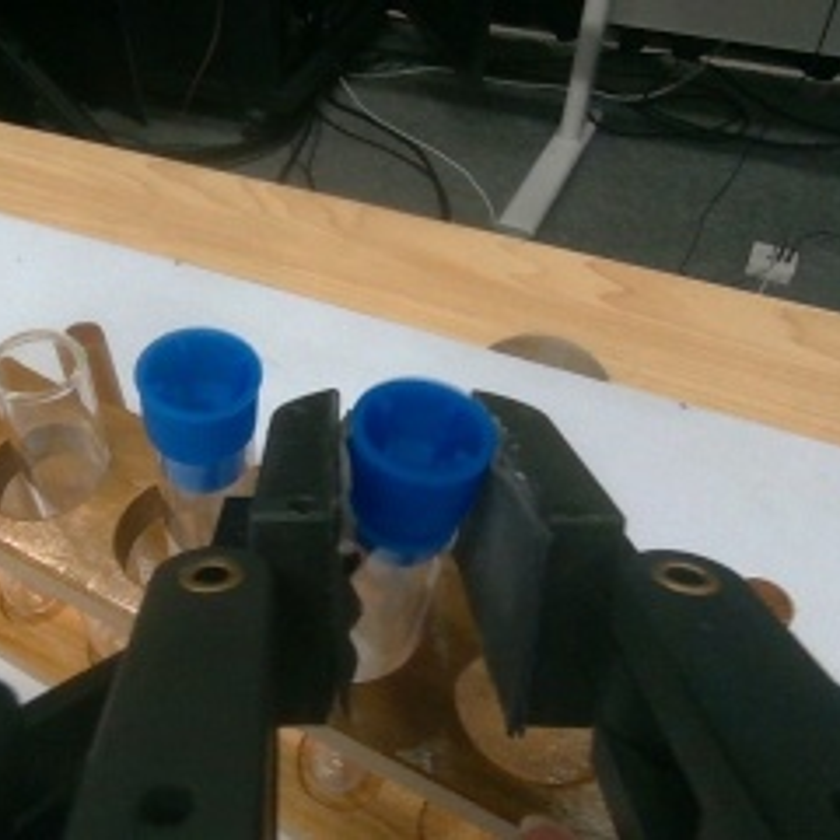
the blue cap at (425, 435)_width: 0.5 inches
